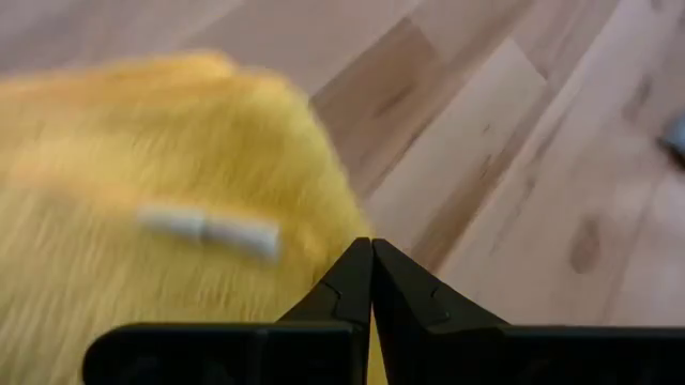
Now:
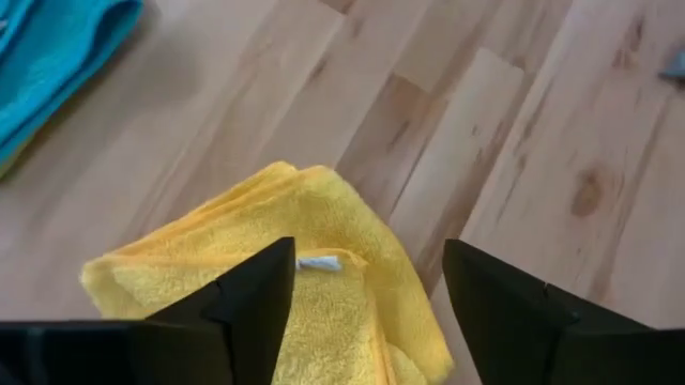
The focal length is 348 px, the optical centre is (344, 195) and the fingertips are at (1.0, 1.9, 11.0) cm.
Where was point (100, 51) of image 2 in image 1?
out of view
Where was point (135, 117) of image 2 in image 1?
out of view
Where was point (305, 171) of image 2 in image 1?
[253, 77]
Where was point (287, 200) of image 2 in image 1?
[212, 117]
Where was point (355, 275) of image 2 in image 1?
[299, 273]
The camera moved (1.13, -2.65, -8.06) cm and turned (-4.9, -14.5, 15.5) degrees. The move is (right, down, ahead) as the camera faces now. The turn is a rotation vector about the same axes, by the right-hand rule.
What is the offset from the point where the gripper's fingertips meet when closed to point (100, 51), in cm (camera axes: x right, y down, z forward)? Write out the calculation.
In image 1: out of view, so can't triangulate
Depth ~ 19.6 cm
Right of the camera ~ -14.0 cm
Down from the camera ~ -8.2 cm
Offset = (right, down, depth) - fingertips = (-14.0, -8.2, 19.6) - (1.0, 1.9, 11.0) = (-15.0, -10.1, 8.6) cm
Between the fingers? no
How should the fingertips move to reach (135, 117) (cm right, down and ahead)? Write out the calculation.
In image 1: out of view, so can't triangulate
Depth ~ 20.5 cm
Right of the camera ~ -12.5 cm
Down from the camera ~ -4.7 cm
Offset = (right, down, depth) - fingertips = (-12.5, -4.7, 20.5) - (1.0, 1.9, 11.0) = (-13.5, -6.6, 9.5) cm
Between the fingers? no
